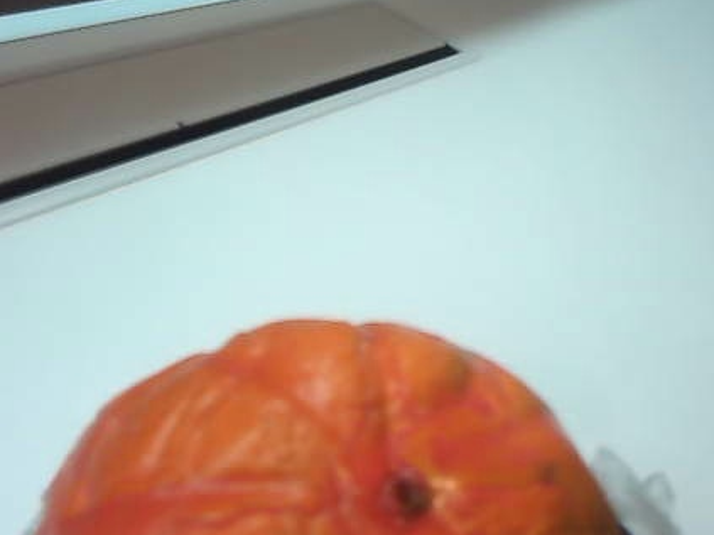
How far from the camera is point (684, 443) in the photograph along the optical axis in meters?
0.306

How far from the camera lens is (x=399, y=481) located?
0.256ft

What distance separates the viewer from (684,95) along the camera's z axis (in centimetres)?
58.9

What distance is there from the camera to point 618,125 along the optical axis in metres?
0.525

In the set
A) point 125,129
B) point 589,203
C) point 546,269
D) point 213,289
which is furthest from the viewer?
point 589,203

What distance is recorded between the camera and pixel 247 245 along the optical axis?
13.87 inches

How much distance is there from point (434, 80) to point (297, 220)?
0.665 feet

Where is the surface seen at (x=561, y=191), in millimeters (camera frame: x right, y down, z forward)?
(120, -44, 440)

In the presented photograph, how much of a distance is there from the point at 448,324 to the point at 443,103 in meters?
0.213

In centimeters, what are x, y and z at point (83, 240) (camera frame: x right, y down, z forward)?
(-11.6, -1.2, 33.5)

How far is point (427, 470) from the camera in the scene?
0.080m

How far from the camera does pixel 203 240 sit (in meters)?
0.349

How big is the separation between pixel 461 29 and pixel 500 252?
28.9cm

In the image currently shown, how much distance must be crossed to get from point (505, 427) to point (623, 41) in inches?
25.57

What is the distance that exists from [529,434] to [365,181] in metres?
0.330

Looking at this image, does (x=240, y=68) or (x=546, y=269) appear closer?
(x=546, y=269)

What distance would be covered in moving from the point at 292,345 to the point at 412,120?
398 mm

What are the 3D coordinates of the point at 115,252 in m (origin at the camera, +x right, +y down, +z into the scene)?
(-0.102, -0.007, 0.332)

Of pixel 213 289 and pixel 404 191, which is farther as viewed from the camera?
pixel 404 191

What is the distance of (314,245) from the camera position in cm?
36.1

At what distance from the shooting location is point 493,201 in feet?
1.375

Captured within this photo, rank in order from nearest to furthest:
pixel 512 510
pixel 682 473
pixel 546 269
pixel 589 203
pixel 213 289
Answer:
pixel 512 510 < pixel 682 473 < pixel 213 289 < pixel 546 269 < pixel 589 203

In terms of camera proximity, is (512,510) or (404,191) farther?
(404,191)
